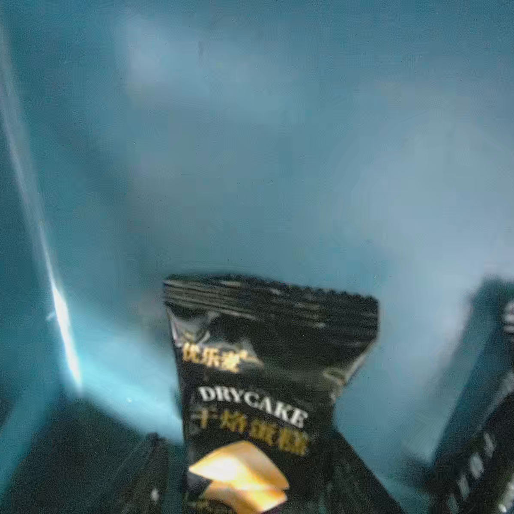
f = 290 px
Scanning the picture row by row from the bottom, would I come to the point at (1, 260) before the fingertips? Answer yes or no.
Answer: No.
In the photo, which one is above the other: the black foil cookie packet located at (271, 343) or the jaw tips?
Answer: The black foil cookie packet located at (271, 343).
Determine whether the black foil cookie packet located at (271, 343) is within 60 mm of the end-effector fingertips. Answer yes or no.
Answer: Yes.
